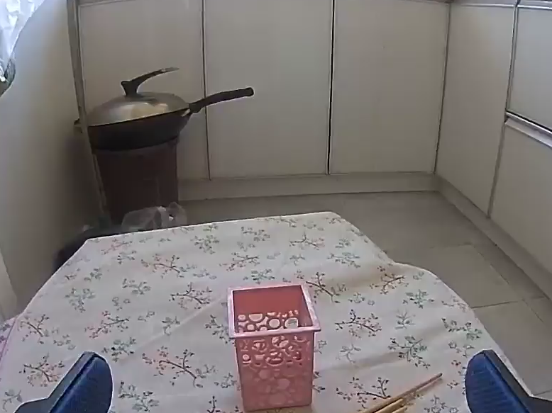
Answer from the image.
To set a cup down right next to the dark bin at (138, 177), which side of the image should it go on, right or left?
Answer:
Left
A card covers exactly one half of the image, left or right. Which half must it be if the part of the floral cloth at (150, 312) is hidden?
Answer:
Left
